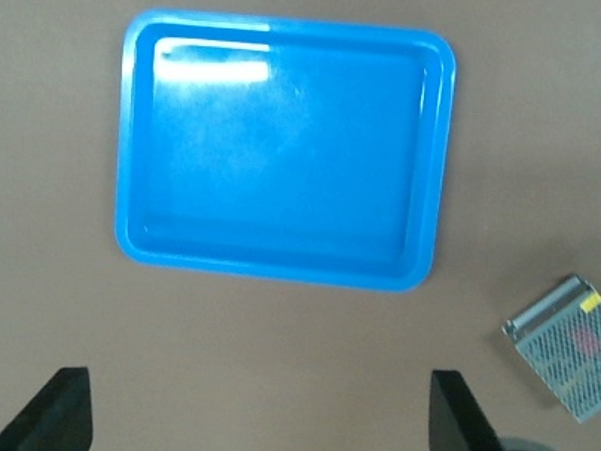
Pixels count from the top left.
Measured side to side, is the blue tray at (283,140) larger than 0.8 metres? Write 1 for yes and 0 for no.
0
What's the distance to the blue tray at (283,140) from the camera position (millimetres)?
Close to 613 millimetres.
